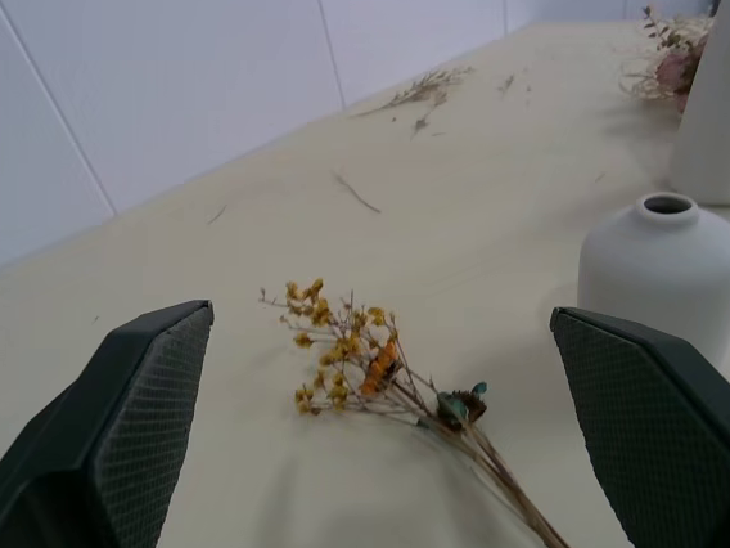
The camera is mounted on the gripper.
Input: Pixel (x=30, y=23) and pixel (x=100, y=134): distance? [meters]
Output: 0.133 meters
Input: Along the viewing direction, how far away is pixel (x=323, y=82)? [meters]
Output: 0.775 meters
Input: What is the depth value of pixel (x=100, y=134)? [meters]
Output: 0.625 meters
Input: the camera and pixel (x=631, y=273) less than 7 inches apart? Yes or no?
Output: no
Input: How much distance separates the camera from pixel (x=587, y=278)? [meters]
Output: 0.260 meters
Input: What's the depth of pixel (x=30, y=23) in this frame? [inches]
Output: 21.3 inches
